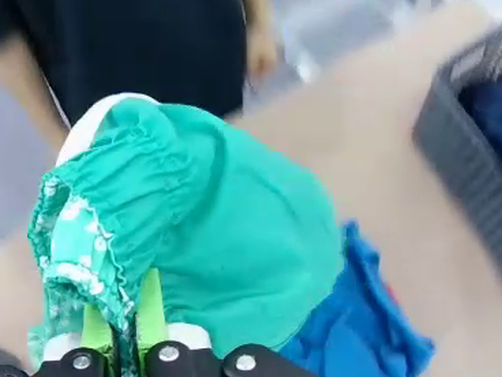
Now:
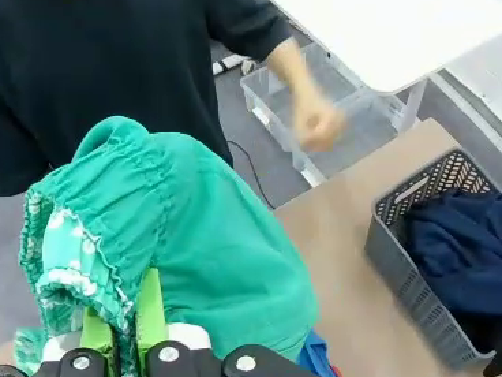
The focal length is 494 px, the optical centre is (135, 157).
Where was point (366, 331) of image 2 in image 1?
[421, 238]
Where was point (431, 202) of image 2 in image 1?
[496, 80]
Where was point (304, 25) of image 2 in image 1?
out of view
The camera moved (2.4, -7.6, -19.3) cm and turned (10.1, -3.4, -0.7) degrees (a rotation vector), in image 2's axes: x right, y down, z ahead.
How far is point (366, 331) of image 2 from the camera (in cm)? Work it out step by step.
Match in image 1: (421, 238)
Lens distortion: too large to triangulate
Depth ≈ 69.0 cm
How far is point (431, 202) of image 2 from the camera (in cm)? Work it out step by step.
Match in image 1: (496, 80)
Lens distortion: too large to triangulate
Depth ≈ 68.3 cm
